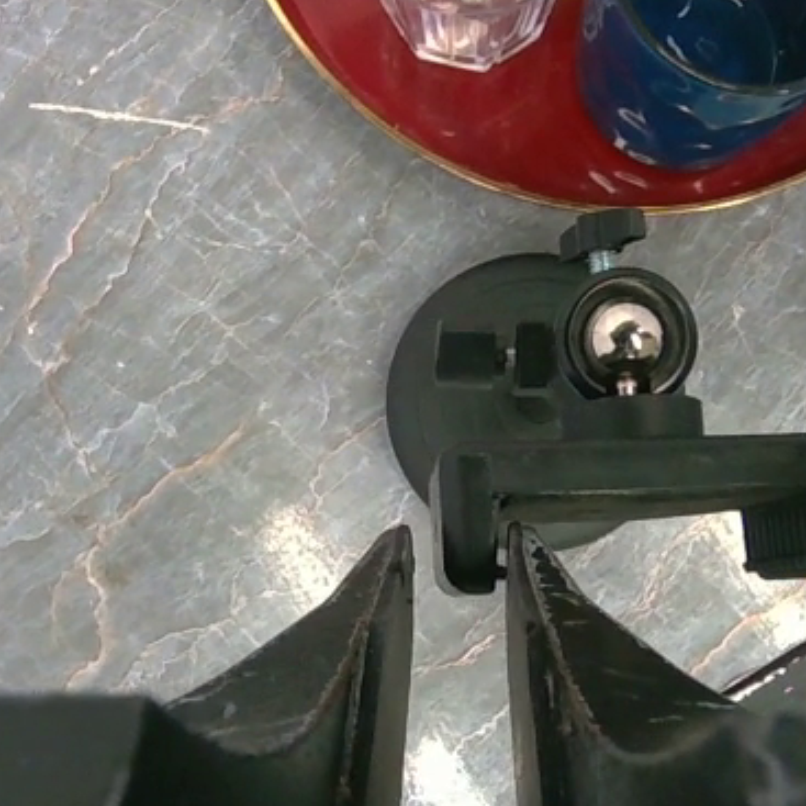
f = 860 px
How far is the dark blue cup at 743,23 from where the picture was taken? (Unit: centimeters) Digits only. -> 32.4
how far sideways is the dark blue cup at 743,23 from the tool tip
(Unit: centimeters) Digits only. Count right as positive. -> 10.6
